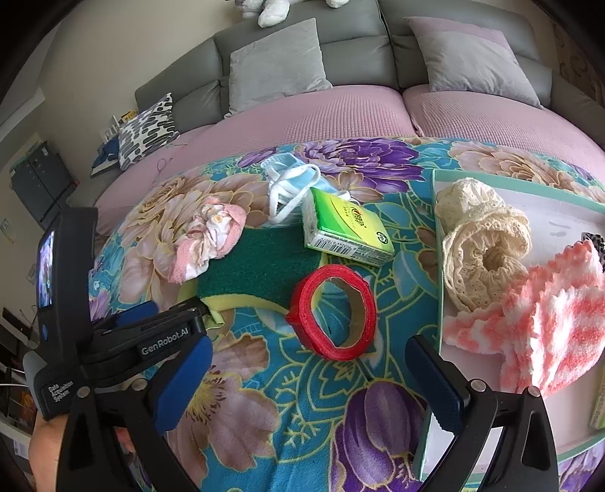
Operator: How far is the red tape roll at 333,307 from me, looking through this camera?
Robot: Roughly 16.4 cm from the viewpoint.
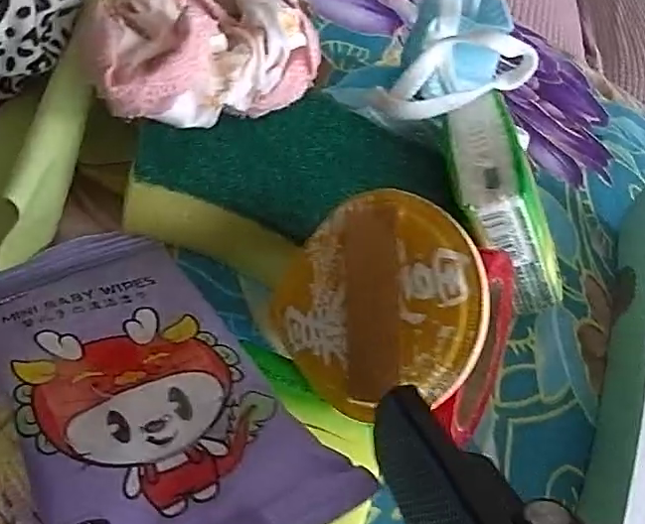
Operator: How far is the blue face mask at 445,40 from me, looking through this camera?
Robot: Roughly 17.6 cm from the viewpoint.
